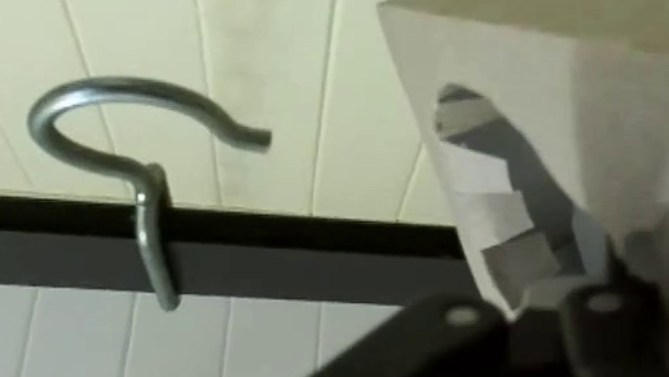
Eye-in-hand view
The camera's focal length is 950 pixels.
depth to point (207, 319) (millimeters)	876
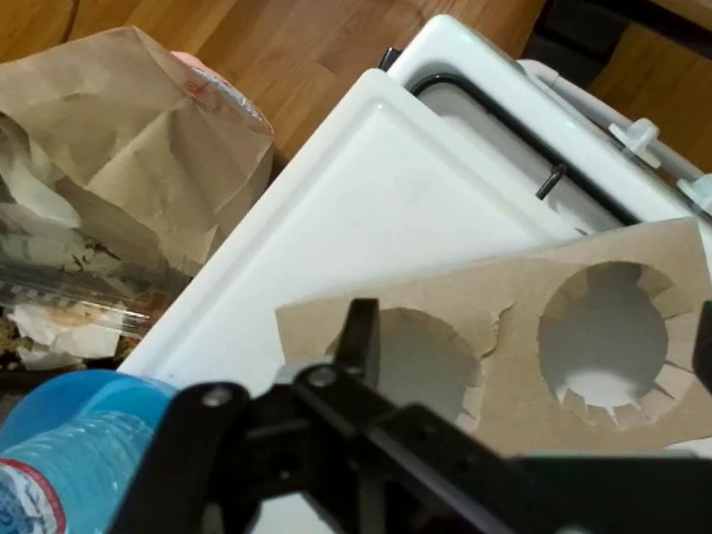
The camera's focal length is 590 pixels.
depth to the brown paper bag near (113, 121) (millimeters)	567
